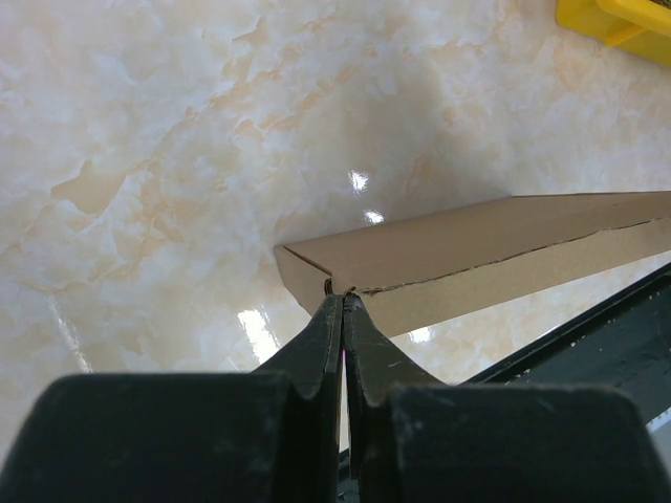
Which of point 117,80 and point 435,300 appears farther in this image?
point 117,80

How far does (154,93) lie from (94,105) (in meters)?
0.036

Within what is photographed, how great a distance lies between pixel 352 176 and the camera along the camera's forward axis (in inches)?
11.92

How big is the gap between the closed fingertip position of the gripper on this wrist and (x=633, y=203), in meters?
0.151

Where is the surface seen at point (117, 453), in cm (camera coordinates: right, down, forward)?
(-1.7, 1.5, 3.1)

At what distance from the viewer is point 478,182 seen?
1.097 feet

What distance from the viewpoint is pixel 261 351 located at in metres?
0.291

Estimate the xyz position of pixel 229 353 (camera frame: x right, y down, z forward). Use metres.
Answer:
(-0.078, 0.071, 0.284)

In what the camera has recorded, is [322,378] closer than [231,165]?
Yes

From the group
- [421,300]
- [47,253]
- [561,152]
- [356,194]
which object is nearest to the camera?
[421,300]

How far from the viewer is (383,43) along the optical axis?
11.97 inches

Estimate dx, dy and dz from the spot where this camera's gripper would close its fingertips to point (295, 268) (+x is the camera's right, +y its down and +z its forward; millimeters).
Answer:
(-28, -9, 93)

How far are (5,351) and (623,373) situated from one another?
1.630ft

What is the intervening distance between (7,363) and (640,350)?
51.5 centimetres

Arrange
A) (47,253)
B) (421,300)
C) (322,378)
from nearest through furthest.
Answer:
1. (322,378)
2. (421,300)
3. (47,253)

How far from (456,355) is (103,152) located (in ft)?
0.978

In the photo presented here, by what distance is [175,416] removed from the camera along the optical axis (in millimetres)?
32

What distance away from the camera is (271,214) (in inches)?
11.30

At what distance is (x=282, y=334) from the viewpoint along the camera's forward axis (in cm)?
29.4

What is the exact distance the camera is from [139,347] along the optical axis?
26.7cm

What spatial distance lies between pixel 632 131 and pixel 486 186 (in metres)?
0.170

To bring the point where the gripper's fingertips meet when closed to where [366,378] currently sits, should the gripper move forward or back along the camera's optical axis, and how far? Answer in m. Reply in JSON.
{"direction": "back", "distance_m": 0.075}

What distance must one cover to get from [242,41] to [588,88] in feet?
0.987

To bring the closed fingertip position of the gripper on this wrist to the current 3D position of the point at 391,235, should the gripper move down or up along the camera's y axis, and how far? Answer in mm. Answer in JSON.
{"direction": "up", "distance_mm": 30}

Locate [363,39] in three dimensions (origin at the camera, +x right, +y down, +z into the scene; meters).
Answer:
(0.016, -0.157, 0.299)

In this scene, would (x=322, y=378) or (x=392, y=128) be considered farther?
(x=392, y=128)

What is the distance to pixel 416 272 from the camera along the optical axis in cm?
16.3
